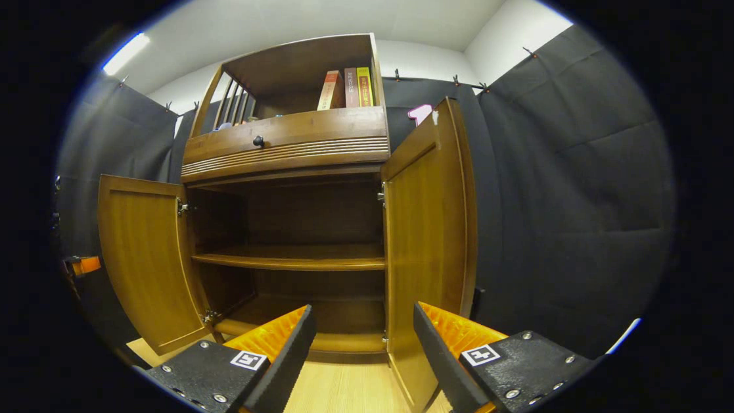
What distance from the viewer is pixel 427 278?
22.0 cm

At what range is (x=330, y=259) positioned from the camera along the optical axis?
51.4 cm

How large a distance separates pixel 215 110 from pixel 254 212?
92.1cm

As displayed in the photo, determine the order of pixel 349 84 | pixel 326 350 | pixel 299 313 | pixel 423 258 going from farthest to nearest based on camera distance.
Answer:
pixel 349 84 → pixel 326 350 → pixel 423 258 → pixel 299 313

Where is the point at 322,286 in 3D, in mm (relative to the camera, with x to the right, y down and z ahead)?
(-184, 379, 808)

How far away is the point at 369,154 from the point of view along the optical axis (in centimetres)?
44.1

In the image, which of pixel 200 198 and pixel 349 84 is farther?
pixel 349 84

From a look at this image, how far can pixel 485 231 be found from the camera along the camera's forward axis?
0.974m

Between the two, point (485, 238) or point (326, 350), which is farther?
point (485, 238)

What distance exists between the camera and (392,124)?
1.036m

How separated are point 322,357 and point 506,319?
98.1cm

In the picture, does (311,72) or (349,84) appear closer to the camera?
(349,84)

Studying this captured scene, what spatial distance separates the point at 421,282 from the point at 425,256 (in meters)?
0.043

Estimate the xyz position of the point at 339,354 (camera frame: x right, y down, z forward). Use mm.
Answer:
(-81, 537, 514)

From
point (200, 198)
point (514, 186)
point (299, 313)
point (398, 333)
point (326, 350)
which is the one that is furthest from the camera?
point (514, 186)

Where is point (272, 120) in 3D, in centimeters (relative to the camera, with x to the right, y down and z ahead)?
(-24.1, -25.4, 46.1)

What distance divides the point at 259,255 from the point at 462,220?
0.564 m

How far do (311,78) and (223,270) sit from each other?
98.8cm

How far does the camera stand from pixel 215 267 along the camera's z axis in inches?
22.05

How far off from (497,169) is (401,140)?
56.8 cm

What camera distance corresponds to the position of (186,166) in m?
0.444

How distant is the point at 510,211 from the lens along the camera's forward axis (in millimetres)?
920

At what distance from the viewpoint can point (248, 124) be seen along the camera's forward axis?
460 millimetres
